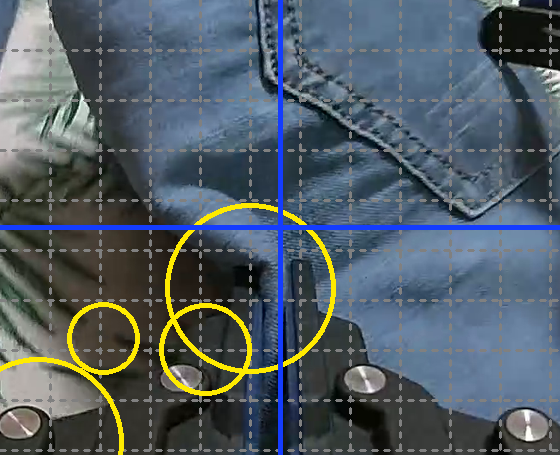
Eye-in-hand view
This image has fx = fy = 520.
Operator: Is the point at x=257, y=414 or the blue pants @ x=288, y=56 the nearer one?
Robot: point at x=257, y=414
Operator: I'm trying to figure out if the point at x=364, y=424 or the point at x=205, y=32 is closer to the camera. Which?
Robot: point at x=364, y=424
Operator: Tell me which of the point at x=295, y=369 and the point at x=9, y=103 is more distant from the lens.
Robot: point at x=9, y=103
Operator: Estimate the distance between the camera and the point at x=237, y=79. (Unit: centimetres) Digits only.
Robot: 12.6
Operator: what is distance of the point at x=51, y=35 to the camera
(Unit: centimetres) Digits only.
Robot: 24.1
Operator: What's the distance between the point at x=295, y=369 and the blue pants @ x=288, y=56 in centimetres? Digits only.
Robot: 8.1
